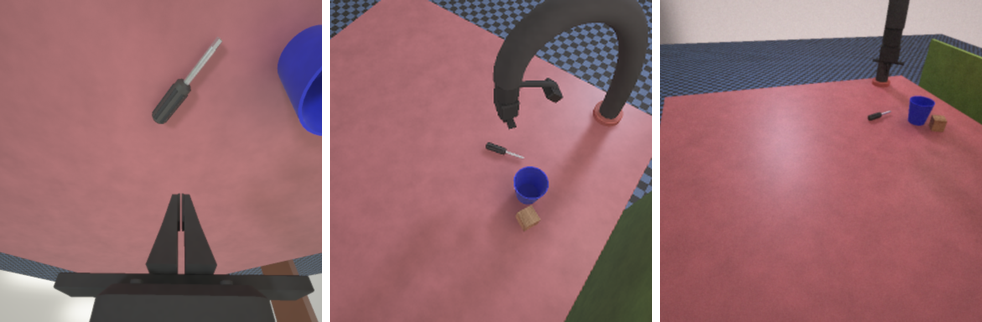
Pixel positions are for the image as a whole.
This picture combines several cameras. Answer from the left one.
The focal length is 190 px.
the screwdriver near (181,88) z distance from camera: 0.220 meters
deeper object, point (208,171) vs point (89,69): Point (208,171)
range the screwdriver near (181,88) to point (208,171): 0.173 meters
